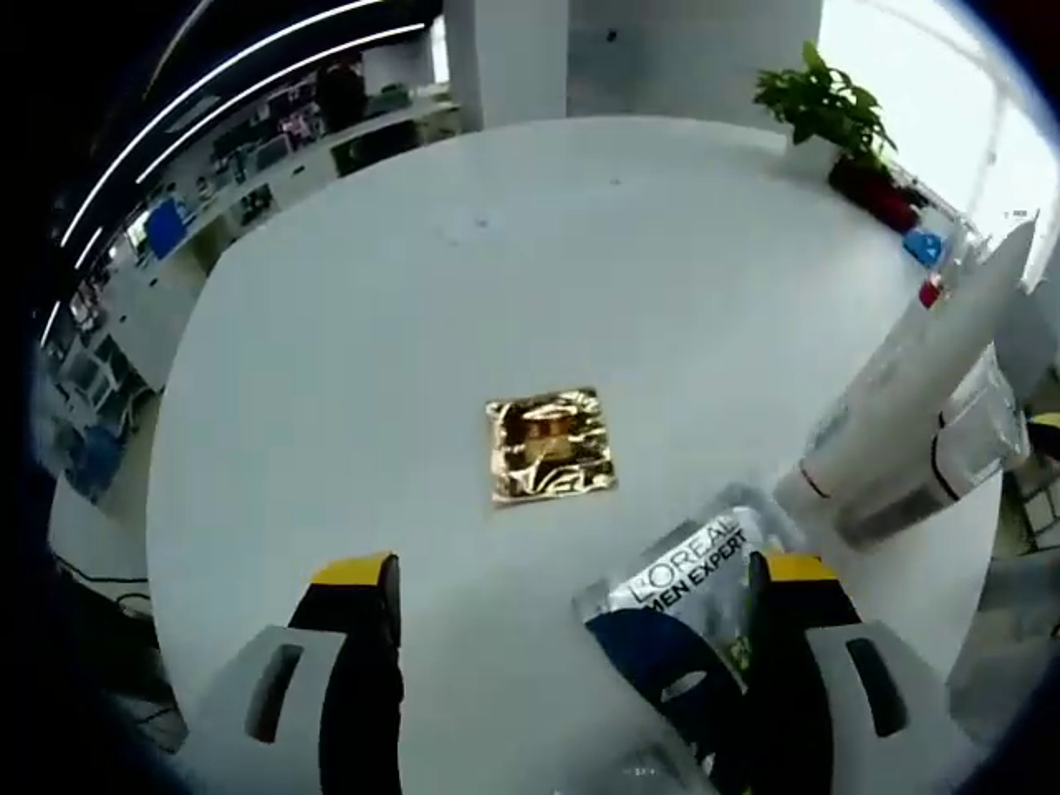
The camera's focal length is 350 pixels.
### Planning a pinch grasp on the small gold packet located at <550, 454>: how wide is it in centimetres? Round it. Say it as you would aloud.
six centimetres

